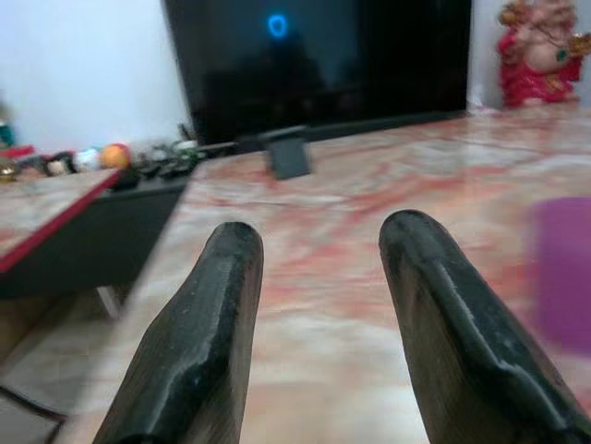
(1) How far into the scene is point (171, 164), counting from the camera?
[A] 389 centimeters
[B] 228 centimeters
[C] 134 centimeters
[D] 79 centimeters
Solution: [C] 134 centimeters
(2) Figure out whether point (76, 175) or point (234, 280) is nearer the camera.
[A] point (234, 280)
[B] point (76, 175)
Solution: [A] point (234, 280)
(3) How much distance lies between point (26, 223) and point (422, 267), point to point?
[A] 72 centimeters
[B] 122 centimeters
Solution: [A] 72 centimeters
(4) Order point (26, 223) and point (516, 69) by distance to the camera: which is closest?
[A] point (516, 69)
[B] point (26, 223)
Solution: [B] point (26, 223)
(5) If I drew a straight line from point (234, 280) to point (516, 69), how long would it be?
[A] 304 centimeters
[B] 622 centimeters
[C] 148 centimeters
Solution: [C] 148 centimeters
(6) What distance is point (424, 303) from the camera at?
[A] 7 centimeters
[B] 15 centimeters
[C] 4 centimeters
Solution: [A] 7 centimeters
